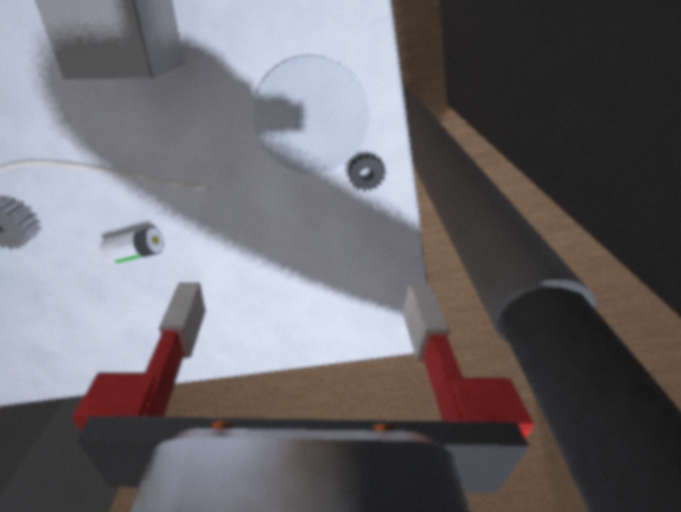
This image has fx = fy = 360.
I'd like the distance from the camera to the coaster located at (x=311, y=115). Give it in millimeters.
257 mm
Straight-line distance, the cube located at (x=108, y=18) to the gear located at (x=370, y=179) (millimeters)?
199 mm
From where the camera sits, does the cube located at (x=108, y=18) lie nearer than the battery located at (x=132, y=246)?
yep
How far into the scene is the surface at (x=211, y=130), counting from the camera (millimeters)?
265 mm
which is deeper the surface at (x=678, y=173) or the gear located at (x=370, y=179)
the surface at (x=678, y=173)
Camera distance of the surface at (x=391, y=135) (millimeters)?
274 mm
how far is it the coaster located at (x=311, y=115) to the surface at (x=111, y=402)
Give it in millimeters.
225 mm
